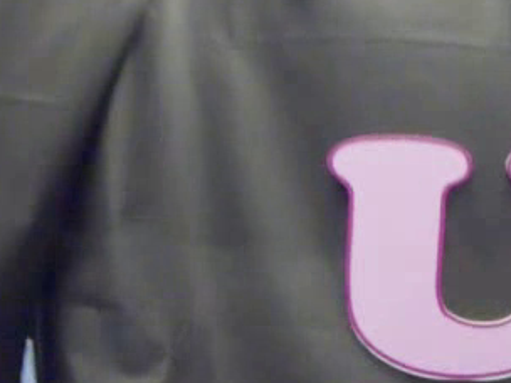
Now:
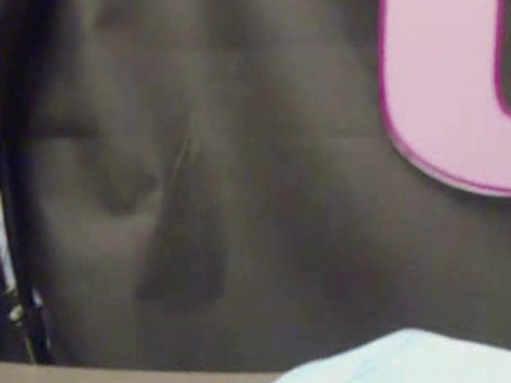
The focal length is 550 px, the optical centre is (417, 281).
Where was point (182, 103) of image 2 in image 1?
[188, 289]
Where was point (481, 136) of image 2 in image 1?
[425, 332]
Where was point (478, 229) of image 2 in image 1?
out of view
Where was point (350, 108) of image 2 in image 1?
[322, 303]
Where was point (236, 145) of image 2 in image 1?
[229, 327]
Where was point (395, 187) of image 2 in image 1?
[356, 370]
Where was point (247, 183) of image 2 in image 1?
[237, 359]
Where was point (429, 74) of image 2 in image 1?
[384, 279]
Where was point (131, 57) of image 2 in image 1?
[150, 247]
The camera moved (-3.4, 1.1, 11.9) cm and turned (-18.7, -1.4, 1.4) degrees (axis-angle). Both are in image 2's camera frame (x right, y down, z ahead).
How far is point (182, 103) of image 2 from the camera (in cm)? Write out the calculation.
Match in image 1: (188, 289)
Lens distortion: too large to triangulate
Depth ≈ 41.2 cm
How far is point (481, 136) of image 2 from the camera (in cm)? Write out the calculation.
Match in image 1: (425, 332)
Lens distortion: too large to triangulate
Depth ≈ 45.6 cm
